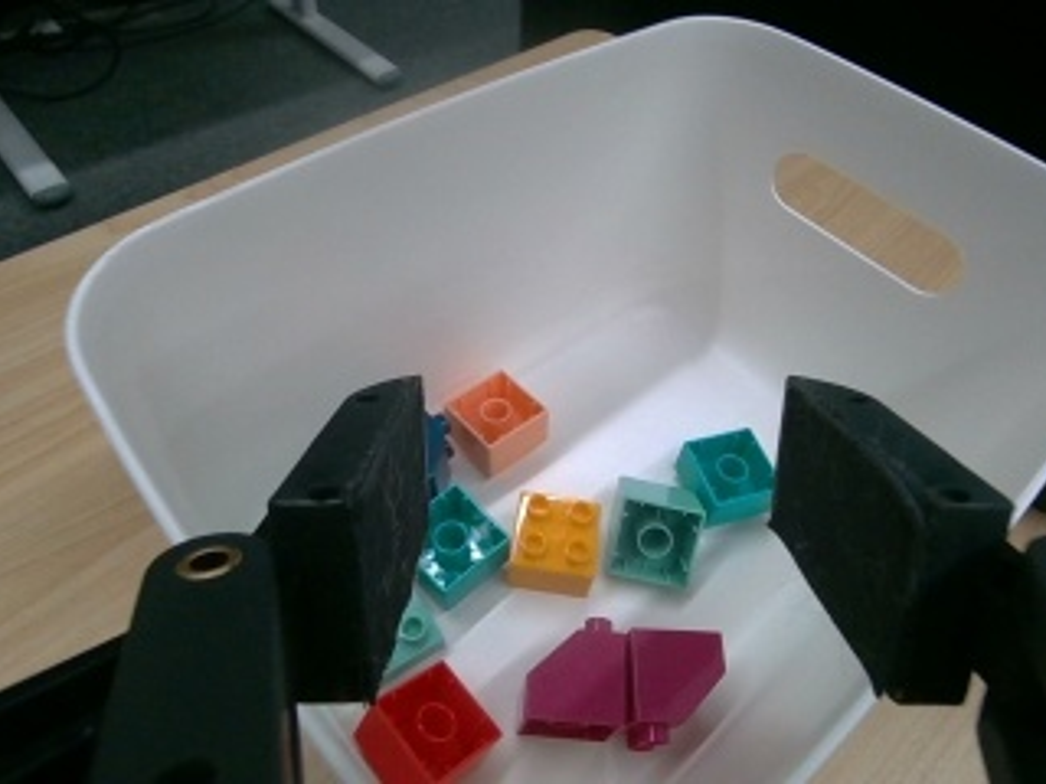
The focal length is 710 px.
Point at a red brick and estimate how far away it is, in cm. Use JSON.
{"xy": [429, 726], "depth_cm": 22.4}
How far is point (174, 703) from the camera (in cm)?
5.2
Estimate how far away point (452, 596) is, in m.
0.256
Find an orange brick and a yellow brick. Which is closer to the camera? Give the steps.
Orange brick: at (498, 419), depth: about 30.0 cm
Yellow brick: at (557, 540), depth: about 26.4 cm
Comparison: 26.4 < 30.0
Closer: yellow brick
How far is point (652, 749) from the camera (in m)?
0.235
